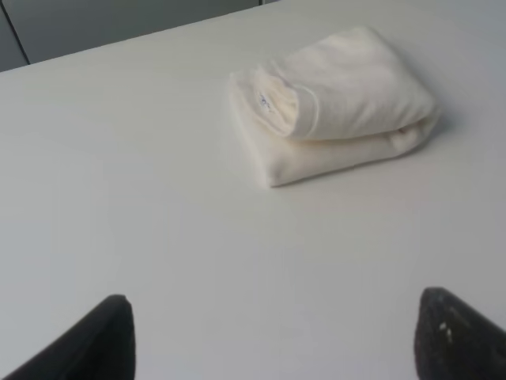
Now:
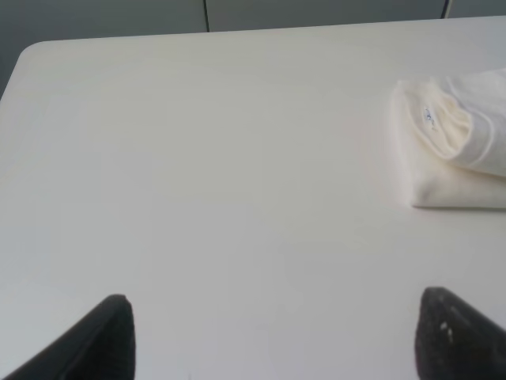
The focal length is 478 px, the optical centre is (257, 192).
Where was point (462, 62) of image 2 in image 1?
[284, 44]
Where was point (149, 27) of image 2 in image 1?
out of view
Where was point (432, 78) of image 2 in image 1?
[258, 65]
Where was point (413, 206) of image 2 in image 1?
[271, 186]
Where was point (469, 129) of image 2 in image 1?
[296, 104]
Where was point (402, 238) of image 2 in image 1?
[268, 219]
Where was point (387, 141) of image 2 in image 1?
[233, 132]
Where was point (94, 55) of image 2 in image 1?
out of view
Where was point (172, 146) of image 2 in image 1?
[13, 191]
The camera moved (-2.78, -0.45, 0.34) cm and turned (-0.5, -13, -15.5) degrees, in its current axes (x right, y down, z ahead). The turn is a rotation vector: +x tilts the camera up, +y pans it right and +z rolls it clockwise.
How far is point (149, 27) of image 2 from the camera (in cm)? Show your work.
In image 1: out of view, so can't triangulate
Estimated depth ≈ 75.3 cm
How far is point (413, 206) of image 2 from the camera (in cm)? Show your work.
In image 1: (271, 186)
Lens distortion: small
With the camera's turn undone = (271, 186) rotated by (0.5, 13, 15.5) degrees = (383, 201)
Shift in x = 383 − 413 = -30 px
Pixels from centre = 383 − 257 = 126 px
Depth = (focal length × move right − pixels from centre × move ahead) / shift = (478 × (-2.78) − 126 × 0.34) / (-30) = (-1328.84 − 42.84) / (-30) = -1371.68 / (-30) = 45.7 cm
